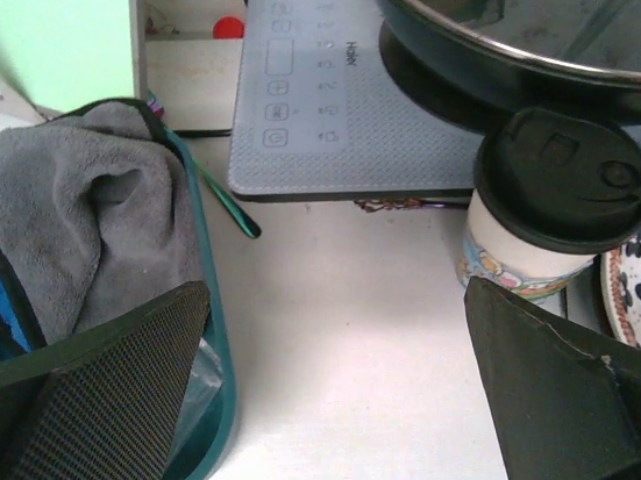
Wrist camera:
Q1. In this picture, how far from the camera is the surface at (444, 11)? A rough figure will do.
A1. 33 cm

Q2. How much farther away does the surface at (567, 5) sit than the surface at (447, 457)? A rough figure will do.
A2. 6 cm

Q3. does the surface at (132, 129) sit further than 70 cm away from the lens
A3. no

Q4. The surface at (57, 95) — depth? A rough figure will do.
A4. 34 cm

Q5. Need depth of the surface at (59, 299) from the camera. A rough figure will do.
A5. 29 cm

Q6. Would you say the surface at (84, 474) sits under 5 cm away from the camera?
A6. no

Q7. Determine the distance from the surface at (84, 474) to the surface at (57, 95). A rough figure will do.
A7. 34 cm

